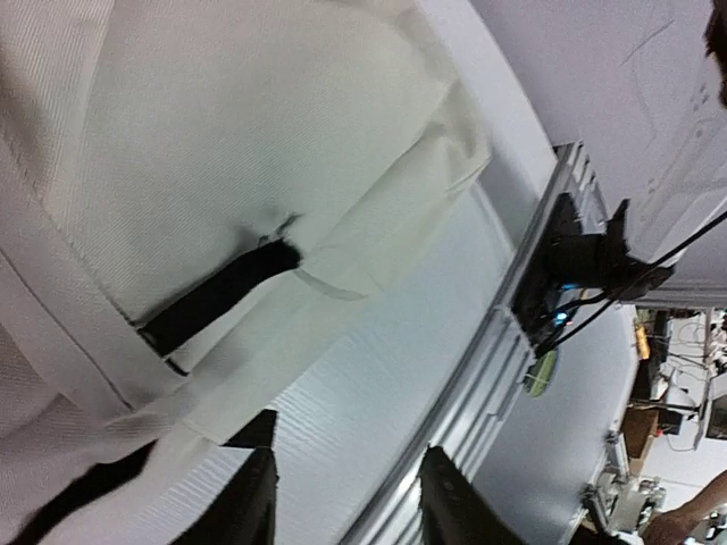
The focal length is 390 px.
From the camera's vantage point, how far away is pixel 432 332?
0.323 m

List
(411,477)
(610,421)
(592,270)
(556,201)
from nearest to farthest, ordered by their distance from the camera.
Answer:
(411,477)
(592,270)
(556,201)
(610,421)

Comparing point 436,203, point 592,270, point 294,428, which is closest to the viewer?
point 436,203

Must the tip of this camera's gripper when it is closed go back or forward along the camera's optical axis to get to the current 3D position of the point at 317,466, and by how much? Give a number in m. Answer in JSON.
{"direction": "forward", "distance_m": 0.163}

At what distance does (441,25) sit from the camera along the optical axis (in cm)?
34.6

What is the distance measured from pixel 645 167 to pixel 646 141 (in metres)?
0.043

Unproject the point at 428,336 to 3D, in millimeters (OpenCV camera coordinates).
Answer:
(64, 60, 321)

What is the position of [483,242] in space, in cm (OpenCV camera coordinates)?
(12.8, -2.3, 36.7)

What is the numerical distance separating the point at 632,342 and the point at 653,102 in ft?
1.770

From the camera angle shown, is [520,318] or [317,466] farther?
[520,318]

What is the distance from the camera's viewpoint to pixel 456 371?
1.117 feet

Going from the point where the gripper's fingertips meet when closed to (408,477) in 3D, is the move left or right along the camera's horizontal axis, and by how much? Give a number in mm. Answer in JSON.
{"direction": "right", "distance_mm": 46}

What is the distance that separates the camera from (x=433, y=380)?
32.5cm

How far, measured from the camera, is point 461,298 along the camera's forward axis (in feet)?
1.138

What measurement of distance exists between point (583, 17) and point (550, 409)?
1.602 feet

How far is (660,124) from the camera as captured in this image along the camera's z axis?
14.45 inches

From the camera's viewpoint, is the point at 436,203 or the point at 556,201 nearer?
the point at 436,203

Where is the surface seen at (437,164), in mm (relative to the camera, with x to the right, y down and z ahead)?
(41, -50, 182)

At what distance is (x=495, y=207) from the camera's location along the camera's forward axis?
38.2cm

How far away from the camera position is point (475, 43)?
37.9 cm

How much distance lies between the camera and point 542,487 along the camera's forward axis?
442 mm

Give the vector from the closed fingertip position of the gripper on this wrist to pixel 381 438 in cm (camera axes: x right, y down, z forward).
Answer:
(2.2, 8.8, 19.7)

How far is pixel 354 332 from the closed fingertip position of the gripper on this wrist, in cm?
18.3

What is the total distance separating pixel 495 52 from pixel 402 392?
40.1cm

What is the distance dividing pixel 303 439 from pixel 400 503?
11.6 centimetres

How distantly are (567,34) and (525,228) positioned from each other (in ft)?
0.821
